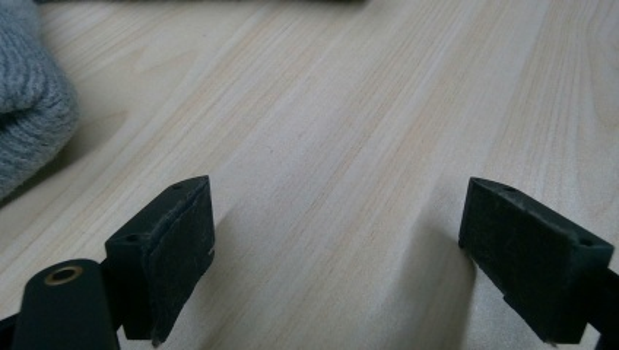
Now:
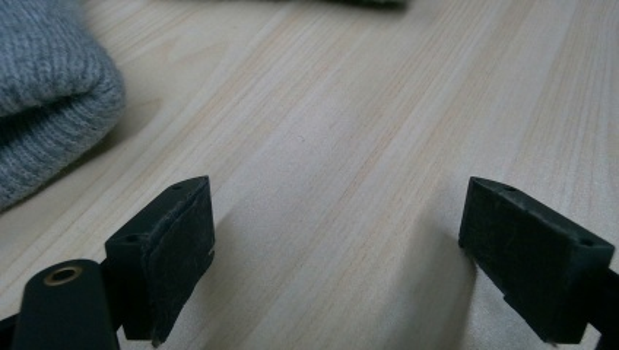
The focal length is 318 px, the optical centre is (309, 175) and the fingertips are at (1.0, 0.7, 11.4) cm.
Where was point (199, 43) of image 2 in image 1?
[167, 52]
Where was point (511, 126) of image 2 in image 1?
[482, 131]
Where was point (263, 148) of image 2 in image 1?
[230, 160]
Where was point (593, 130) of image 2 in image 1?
[562, 134]
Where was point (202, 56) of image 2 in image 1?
[170, 65]
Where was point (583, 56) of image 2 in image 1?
[553, 59]
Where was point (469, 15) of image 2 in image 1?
[441, 18]
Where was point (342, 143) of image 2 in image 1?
[311, 153]
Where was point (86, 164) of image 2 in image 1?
[44, 181]
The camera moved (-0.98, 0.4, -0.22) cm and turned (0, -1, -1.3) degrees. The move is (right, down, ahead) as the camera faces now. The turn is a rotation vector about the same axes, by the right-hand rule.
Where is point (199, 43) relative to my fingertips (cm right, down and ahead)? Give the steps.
Same point in image 1: (167, 52)
Lens distortion: small
Without the rotation = (167, 52) rotated by (0, 1, 1.3) degrees = (176, 50)
Disparity in x = 176 - 199 = -23 px
Pixels from centre = 176 - 309 = -133 px
Depth = (focal length * move right - pixels from centre * move ahead) / disparity = (318 * (-0.98) - (-133) * (-0.22)) / (-23) = (-311.64 - 29.26) / (-23) = -340.9 / (-23) = 14.8 cm
Right of the camera = (x - centre x) * depth / focal length = (199 - 309) * 14.8 / 318 = -5.1 cm
Down from the camera = (y - centre y) * depth / focal length = (43 - 175) * 14.8 / 318 = -6.1 cm
From the fingertips = (right, down, depth) - fingertips = (-5.1, -6.1, 14.8) - (1.0, 0.7, 11.4) = (-6.1, -6.8, 3.4) cm
Between the fingers? no
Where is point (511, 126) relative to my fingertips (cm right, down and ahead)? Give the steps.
Same point in image 1: (482, 131)
Lens distortion: small
Without the rotation = (482, 131) rotated by (0, 1, 1.3) degrees = (490, 135)
Disparity in x = 490 - 511 = -21 px
Pixels from centre = 490 - 309 = 181 px
Depth = (focal length * move right - pixels from centre * move ahead) / disparity = (318 * (-0.98) - 181 * (-0.22)) / (-21) = (-311.64 - (-39.82)) / (-21) = -271.82 / (-21) = 12.9 cm
Right of the camera = (x - centre x) * depth / focal length = (511 - 309) * 12.9 / 318 = 8.2 cm
Down from the camera = (y - centre y) * depth / focal length = (126 - 175) * 12.9 / 318 = -2.0 cm
From the fingertips = (right, down, depth) - fingertips = (8.2, -2.0, 12.9) - (1.0, 0.7, 11.4) = (7.2, -2.7, 1.5) cm
Between the fingers? no
